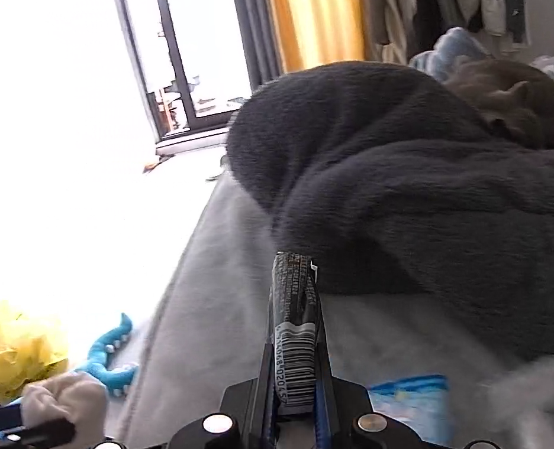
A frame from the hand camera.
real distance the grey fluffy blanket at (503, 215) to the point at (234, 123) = 264 mm
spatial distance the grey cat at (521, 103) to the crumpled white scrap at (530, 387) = 343 mm
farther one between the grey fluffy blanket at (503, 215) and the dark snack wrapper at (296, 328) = the grey fluffy blanket
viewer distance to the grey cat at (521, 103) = 352 mm
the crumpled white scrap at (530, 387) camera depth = 163 mm
